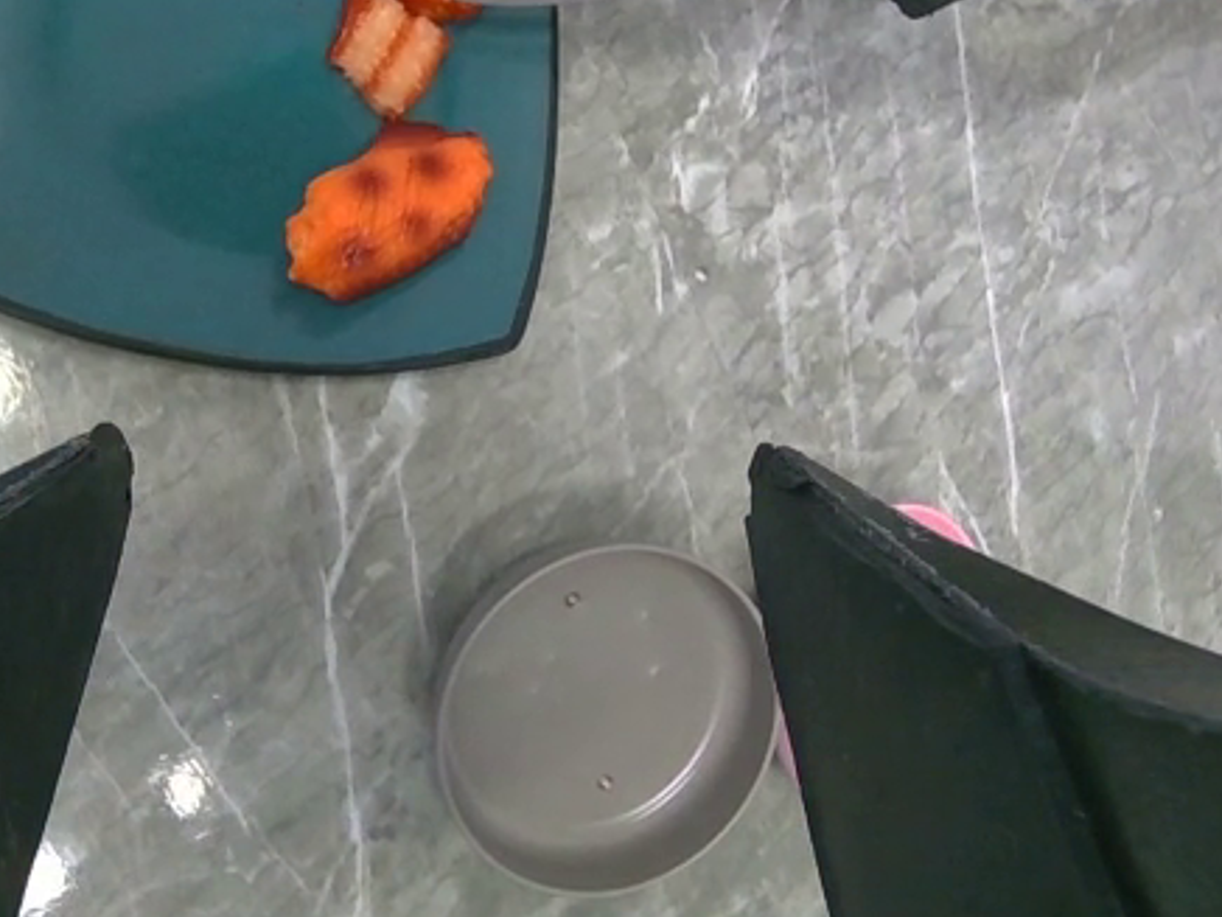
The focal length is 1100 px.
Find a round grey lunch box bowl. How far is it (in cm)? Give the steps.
Pixel: (603, 699)
Opposite edges: (606, 548), (606, 893)
Apparent size = 893 - 548 = 345 px
Real size ~ 10.6 cm
Depth = focal length * real size / apparent size = 1100 * 10.6 / 345 = 33.8 cm
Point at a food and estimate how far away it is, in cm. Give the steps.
Pixel: (390, 208)
Opposite edges: (351, 164), (426, 262)
Apparent size = sqrt((426 - 351)**2 + (262 - 164)**2) = 123 px
Real size ~ 3.7 cm
Depth = focal length * real size / apparent size = 1100 * 3.7 / 123 = 33.1 cm
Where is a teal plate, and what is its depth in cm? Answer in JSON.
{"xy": [135, 96], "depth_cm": 32.1}
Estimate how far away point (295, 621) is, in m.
0.333
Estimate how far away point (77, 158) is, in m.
0.310
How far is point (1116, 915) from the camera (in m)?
0.064
